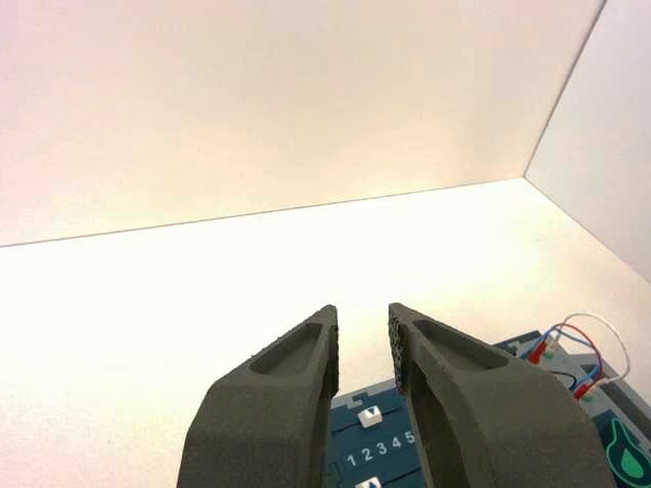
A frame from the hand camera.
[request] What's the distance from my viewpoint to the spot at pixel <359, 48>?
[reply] The spot at pixel <359, 48> sits about 64.3 centimetres away.
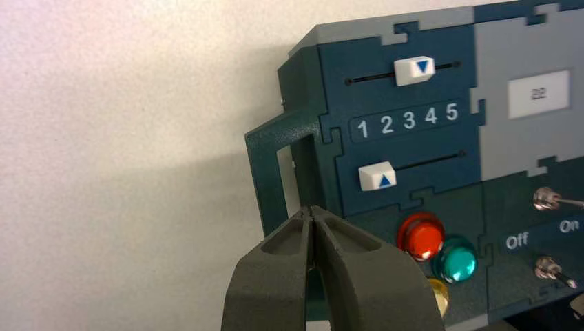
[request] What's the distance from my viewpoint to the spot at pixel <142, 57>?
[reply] The spot at pixel <142, 57> sits about 22.6 centimetres away.
